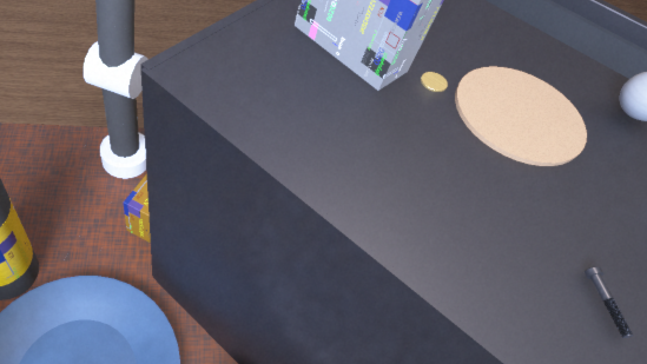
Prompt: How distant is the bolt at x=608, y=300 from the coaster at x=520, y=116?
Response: ~15.1 cm.

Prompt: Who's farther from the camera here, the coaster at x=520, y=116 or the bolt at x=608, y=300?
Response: The coaster.

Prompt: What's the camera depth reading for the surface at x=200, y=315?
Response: ~59.6 cm.

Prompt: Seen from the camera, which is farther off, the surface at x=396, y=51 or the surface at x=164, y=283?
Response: The surface at x=164, y=283.

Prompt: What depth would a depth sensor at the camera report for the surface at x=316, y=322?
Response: ~40.9 cm.

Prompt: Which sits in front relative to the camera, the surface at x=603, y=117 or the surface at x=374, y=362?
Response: The surface at x=374, y=362.

